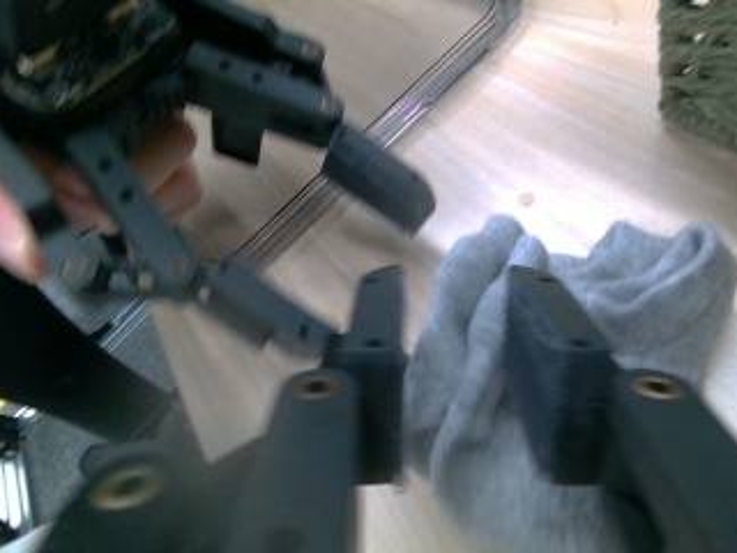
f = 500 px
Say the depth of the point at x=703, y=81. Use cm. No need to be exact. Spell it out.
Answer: Fourteen centimetres
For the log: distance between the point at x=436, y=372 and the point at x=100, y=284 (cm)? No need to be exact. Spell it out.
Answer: Nine centimetres
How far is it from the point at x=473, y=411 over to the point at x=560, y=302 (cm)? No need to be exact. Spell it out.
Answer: Three centimetres
